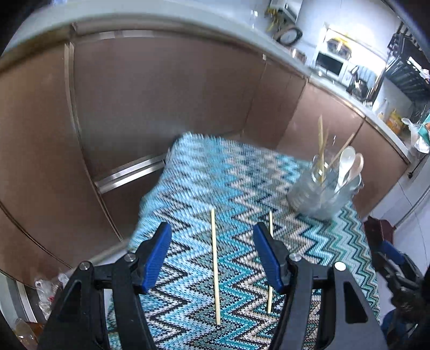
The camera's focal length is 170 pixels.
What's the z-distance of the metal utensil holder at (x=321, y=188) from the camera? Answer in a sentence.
It's roughly 0.269 m from the lens.

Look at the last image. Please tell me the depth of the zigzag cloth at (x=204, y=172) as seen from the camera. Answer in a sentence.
Its depth is about 0.351 m.

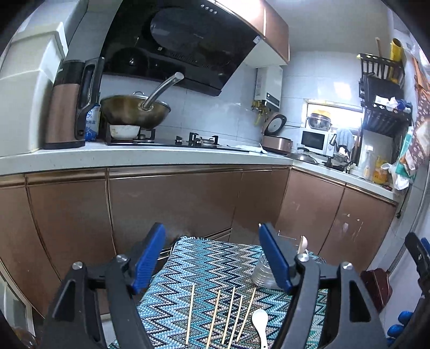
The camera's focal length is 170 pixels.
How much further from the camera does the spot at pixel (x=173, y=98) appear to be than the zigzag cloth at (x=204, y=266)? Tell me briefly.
0.498 m.

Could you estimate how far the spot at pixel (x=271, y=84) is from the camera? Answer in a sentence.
It's about 1.384 m away.

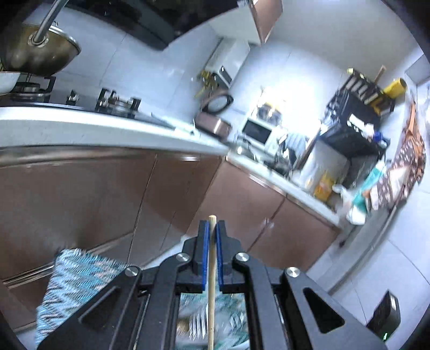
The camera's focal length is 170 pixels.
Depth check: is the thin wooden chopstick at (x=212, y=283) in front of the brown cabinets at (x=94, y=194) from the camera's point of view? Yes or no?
Yes

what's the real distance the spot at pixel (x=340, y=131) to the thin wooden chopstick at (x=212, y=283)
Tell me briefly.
Approximately 1.129 m.

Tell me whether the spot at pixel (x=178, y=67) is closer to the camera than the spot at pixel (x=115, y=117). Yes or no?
No

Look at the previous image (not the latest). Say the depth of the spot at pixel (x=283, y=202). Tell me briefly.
Approximately 1.207 m.

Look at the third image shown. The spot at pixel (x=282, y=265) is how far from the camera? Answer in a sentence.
It's roughly 0.944 m from the lens.

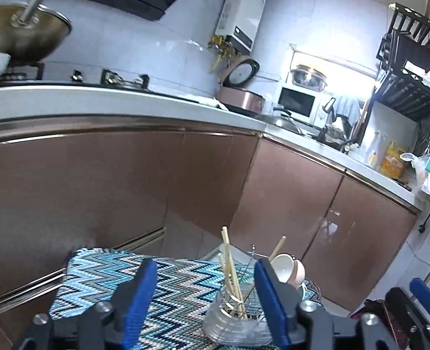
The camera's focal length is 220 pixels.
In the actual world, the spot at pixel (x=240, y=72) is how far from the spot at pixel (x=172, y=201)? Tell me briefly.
Estimated: 1.189 m.

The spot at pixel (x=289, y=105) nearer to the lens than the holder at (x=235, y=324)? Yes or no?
No

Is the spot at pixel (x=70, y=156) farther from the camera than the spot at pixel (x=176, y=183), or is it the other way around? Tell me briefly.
The spot at pixel (x=176, y=183), I'd say.

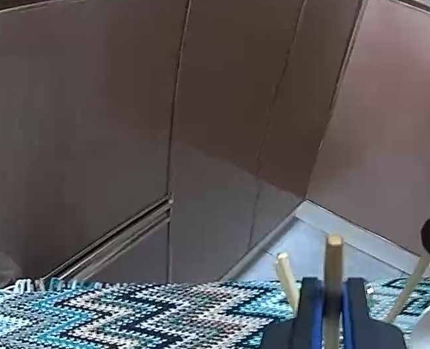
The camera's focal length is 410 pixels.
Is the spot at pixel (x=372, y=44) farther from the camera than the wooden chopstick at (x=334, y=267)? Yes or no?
Yes

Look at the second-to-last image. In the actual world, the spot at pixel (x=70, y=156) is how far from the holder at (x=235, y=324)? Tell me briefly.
Looks like 0.384 m.

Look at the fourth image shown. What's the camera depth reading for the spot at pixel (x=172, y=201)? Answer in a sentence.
It's about 0.669 m away.

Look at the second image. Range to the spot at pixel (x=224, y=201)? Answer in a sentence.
It's about 0.727 m away.

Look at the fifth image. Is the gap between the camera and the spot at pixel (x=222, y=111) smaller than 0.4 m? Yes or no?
No

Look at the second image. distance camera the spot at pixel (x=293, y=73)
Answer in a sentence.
It's 1.459 m away.

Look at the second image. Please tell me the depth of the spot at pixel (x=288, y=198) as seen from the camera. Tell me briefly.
Somewhere near 1.169 m.

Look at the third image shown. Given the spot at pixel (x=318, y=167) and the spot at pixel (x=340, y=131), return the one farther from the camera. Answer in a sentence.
It would be the spot at pixel (x=318, y=167).

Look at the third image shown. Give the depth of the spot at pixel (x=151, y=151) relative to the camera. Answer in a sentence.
It's about 0.432 m away.

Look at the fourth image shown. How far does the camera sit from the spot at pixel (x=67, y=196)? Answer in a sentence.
The depth is 0.350 m.

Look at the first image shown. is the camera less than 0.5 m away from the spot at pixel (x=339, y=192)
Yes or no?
Yes

